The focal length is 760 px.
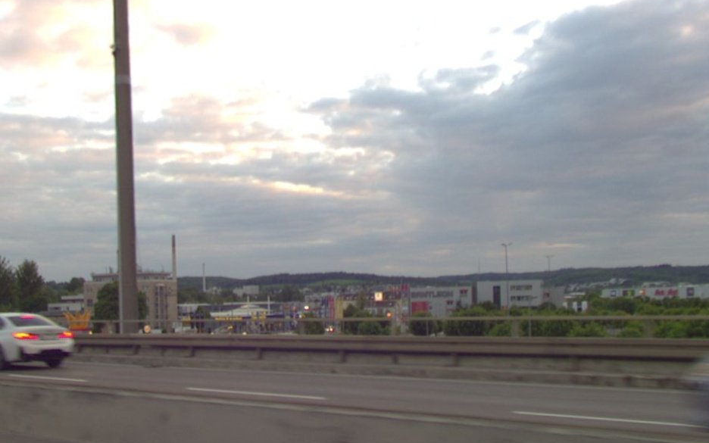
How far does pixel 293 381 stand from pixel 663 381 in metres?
6.45

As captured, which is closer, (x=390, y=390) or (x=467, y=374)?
(x=390, y=390)

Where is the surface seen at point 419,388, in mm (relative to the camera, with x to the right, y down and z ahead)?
(1129, 2840, 13390)

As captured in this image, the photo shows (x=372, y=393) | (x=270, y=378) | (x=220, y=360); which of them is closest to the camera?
(x=372, y=393)

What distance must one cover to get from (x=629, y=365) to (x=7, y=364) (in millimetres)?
13733

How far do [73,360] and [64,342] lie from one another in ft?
1.54

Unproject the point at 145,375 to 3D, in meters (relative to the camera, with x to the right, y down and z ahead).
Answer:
(-4.67, 3.33, 16.27)

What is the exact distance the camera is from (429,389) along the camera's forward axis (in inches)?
510

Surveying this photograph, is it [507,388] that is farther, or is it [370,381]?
[370,381]

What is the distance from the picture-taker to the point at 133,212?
2944 centimetres

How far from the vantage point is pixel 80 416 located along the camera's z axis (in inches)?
302

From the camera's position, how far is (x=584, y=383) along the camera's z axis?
44.8ft

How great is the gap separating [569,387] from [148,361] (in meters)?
11.3

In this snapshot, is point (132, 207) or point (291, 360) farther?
point (132, 207)

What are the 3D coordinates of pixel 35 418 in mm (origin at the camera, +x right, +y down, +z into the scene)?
(-3643, 2160, 8086)

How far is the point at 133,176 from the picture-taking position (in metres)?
29.7

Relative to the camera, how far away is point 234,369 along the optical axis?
17997 millimetres

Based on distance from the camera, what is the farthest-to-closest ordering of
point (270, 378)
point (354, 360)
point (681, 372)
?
point (354, 360)
point (270, 378)
point (681, 372)

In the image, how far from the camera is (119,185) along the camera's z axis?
96.2ft

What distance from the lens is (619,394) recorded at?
40.3ft

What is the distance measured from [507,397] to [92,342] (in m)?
10.4

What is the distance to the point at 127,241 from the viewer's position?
2911 cm

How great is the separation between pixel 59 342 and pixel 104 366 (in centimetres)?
339
